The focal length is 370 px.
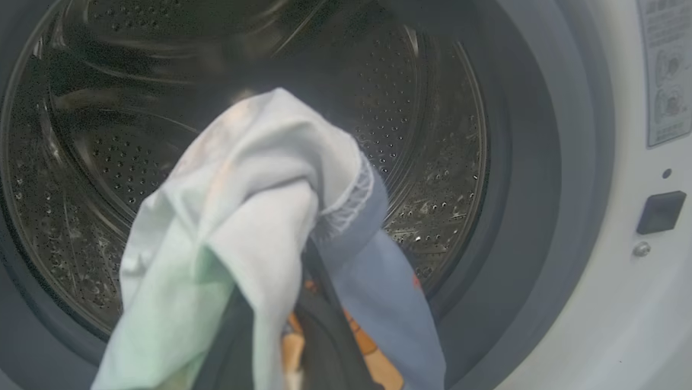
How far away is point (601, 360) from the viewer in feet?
0.837

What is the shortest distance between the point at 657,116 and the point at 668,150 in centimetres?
2.2

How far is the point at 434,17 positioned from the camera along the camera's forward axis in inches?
6.38

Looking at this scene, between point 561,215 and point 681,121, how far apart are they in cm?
6.7

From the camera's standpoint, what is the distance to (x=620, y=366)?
0.254 m

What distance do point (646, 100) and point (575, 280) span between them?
0.312ft

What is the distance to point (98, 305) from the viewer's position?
252mm

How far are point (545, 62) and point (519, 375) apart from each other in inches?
7.55

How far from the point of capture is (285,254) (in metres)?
0.072

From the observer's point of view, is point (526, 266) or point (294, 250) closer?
point (294, 250)

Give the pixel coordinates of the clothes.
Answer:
(256, 196)

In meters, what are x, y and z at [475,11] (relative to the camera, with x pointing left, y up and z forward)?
(-0.049, 0.070, 0.147)

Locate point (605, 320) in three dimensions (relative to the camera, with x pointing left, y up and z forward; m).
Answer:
(-0.151, -0.073, 0.242)

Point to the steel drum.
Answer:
(172,51)

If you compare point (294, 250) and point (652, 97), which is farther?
point (652, 97)

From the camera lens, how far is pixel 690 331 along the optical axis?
0.778 ft

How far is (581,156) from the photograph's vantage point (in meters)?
0.178

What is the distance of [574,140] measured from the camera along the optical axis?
0.174 metres
